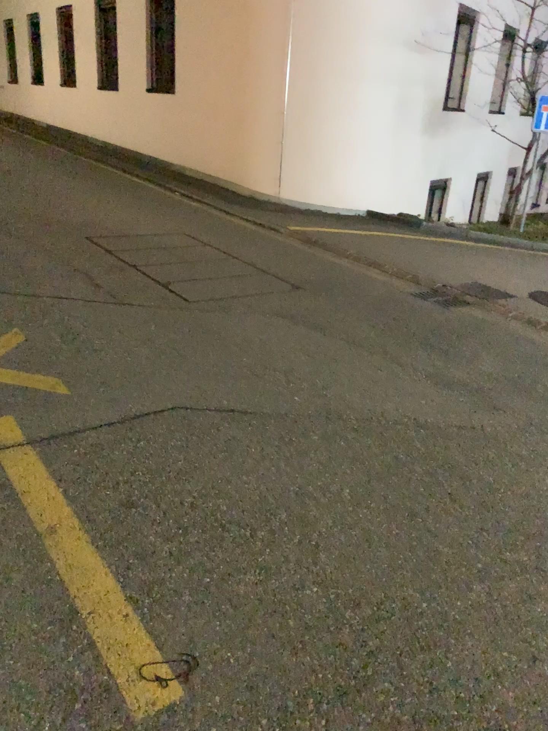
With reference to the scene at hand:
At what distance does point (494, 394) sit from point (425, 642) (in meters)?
2.16

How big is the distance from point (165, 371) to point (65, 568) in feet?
5.44

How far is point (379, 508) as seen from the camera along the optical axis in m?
2.58

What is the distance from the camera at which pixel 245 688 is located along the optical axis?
5.70 feet

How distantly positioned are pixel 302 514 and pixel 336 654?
0.68 metres

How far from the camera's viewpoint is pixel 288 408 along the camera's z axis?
3330 mm

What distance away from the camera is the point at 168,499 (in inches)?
98.1

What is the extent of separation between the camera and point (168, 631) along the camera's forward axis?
1.89 metres

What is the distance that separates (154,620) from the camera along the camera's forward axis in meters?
1.93

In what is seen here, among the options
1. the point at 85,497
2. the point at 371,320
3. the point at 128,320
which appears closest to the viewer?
the point at 85,497

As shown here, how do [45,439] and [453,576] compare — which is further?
[45,439]

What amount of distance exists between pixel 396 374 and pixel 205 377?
1256 millimetres

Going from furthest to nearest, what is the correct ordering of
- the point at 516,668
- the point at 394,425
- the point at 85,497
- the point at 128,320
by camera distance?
the point at 128,320
the point at 394,425
the point at 85,497
the point at 516,668

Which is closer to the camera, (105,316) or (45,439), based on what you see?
(45,439)

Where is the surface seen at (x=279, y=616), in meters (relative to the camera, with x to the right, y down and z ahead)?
(0.02, 0.85, 1.98)

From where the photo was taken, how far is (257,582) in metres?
2.11

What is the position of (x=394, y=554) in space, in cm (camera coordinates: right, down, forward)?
(46, 75, 231)

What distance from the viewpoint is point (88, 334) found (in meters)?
3.98

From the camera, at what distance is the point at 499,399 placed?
12.2 ft

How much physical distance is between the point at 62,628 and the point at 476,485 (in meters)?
1.88

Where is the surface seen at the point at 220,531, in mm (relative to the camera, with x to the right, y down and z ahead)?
(-206, 673, 2346)

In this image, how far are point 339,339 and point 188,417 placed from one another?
161 centimetres

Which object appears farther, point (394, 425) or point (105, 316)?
point (105, 316)
